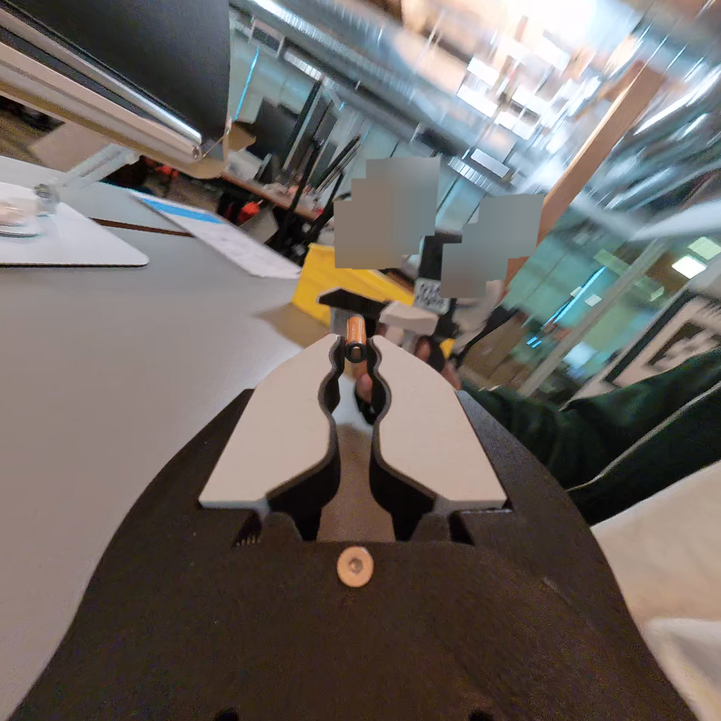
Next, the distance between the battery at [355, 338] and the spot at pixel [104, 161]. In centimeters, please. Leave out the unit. 36
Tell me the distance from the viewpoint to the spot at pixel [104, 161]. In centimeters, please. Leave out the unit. 30
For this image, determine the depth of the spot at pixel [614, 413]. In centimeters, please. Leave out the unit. 35
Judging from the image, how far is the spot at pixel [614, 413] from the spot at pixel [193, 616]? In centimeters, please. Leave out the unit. 44
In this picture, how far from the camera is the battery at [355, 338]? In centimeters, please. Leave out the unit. 14
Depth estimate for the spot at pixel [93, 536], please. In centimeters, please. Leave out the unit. 13
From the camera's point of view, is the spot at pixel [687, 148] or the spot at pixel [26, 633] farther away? spot at pixel [687, 148]
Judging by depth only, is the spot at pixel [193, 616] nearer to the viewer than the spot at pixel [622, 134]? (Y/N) Y
